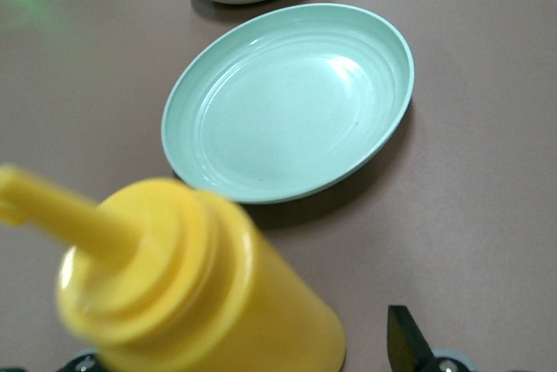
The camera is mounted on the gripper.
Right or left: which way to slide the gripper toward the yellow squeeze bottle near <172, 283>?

left

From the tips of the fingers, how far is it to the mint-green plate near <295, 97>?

18.5 cm

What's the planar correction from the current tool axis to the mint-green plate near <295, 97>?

0.3 cm right / 10.8 cm up

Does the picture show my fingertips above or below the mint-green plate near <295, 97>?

below

